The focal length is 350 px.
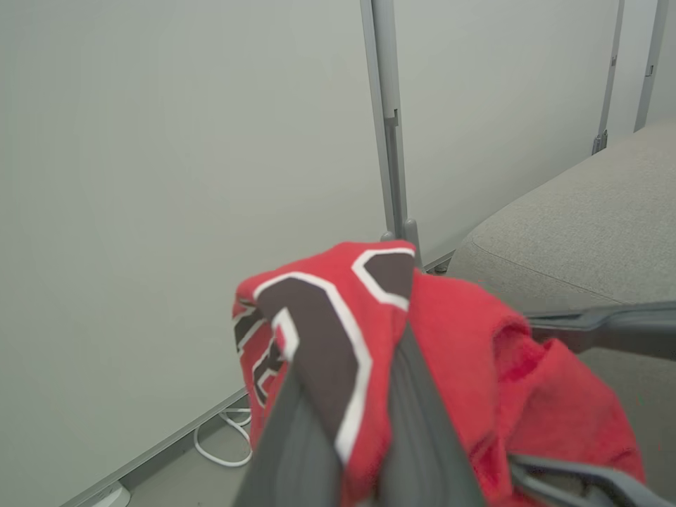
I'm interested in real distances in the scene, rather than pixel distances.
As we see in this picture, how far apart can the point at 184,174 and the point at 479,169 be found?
0.731 metres

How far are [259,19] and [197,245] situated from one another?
35.0 cm

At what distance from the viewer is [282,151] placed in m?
0.583

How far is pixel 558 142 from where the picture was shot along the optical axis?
108.7cm

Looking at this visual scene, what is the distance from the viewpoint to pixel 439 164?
0.813 m

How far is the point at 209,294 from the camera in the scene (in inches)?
23.43

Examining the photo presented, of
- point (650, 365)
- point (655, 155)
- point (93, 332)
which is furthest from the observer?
point (655, 155)

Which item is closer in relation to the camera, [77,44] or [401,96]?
[77,44]

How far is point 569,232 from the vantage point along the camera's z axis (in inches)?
17.53

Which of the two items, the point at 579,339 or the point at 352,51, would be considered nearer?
the point at 579,339

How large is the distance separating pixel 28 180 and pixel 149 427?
1.417ft

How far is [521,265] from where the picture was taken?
0.447 m

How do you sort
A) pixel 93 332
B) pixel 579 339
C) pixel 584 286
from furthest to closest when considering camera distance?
pixel 93 332 → pixel 584 286 → pixel 579 339

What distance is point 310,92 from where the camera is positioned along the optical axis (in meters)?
0.575

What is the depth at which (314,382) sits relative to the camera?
0.064 m

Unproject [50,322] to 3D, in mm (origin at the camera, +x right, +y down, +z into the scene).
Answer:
(-384, 92, 478)

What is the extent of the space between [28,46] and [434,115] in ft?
2.225

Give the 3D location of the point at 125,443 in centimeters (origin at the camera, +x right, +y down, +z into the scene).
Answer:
(-35.4, 31.9, 59.7)

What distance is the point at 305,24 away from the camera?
20.91 inches

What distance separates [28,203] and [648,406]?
0.739m

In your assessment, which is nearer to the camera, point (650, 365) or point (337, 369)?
point (337, 369)

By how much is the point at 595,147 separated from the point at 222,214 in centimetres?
142.8

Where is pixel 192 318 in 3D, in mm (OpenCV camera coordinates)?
(-240, 108, 592)
